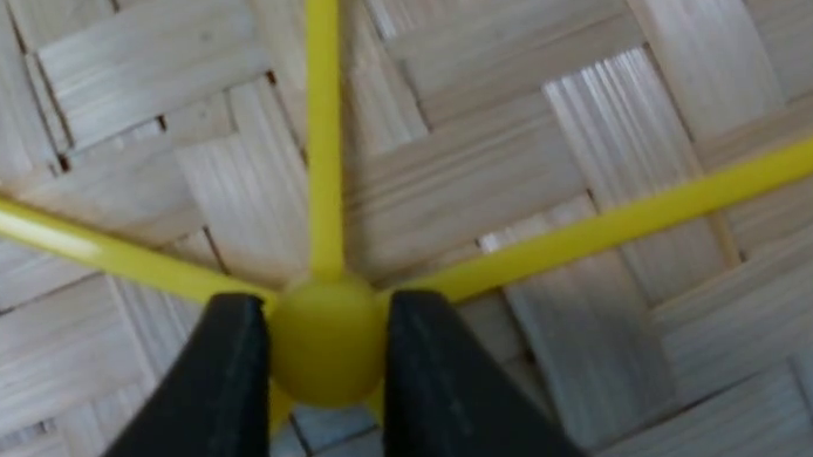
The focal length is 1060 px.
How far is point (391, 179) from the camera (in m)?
0.12
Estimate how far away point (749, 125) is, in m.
0.13
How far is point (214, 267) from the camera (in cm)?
12.5
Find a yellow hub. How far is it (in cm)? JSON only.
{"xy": [330, 311], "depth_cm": 11.4}
